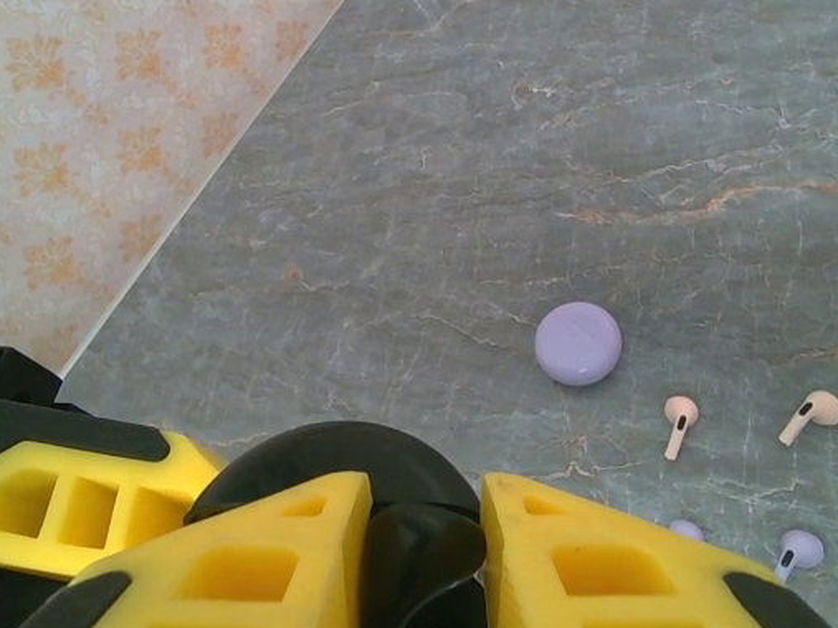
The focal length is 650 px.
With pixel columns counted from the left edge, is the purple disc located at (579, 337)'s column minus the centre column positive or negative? positive
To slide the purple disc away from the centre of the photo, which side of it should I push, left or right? left
